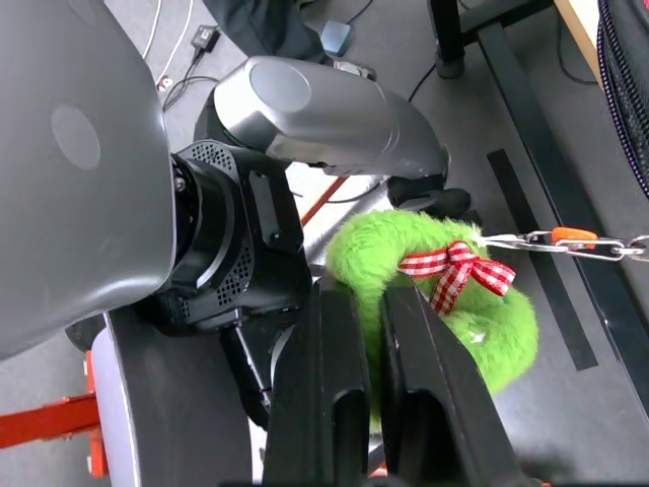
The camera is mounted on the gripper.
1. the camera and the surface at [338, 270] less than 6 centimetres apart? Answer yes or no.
no
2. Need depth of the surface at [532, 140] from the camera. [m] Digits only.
0.771
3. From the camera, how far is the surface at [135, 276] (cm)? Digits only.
12.4
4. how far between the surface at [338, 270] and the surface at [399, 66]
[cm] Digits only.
99.3
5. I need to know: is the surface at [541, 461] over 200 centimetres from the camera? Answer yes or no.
no
